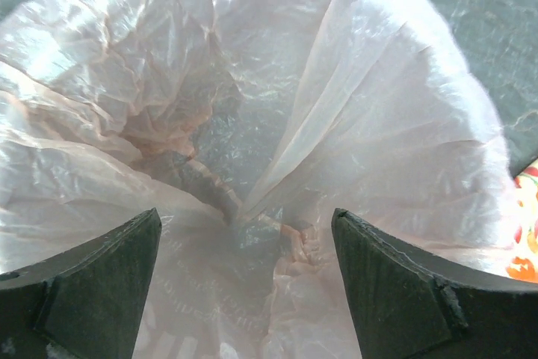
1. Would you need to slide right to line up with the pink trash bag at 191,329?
no
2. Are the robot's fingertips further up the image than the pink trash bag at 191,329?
yes
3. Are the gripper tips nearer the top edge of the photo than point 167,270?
yes
